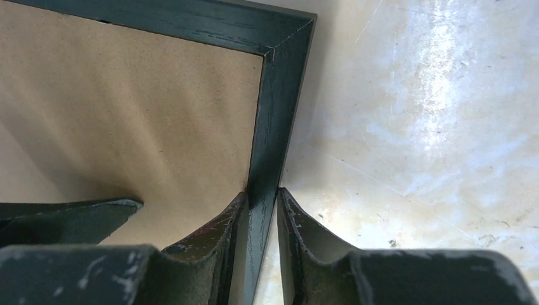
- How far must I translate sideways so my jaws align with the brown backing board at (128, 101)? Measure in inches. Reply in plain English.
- To be in line with the brown backing board, the fingertips should slide 2.6 inches to the left.
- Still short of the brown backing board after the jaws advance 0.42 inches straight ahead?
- yes
